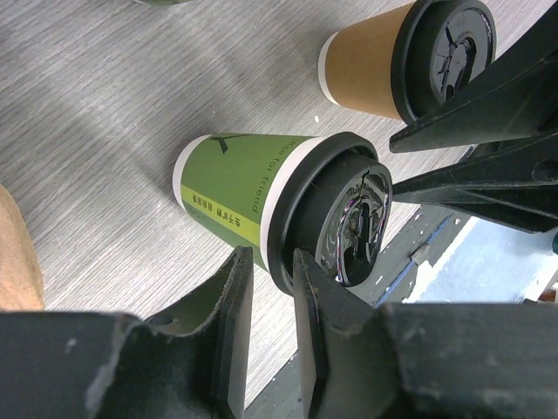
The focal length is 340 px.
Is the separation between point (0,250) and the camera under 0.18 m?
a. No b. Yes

b. Yes

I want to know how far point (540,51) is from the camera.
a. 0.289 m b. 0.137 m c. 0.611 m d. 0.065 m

b. 0.137 m

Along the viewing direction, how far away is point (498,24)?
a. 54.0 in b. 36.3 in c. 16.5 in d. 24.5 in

c. 16.5 in

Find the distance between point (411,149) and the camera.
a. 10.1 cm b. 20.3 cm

b. 20.3 cm

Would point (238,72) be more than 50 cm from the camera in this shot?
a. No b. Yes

a. No

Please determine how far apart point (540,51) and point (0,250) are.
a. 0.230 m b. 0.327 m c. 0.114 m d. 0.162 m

a. 0.230 m

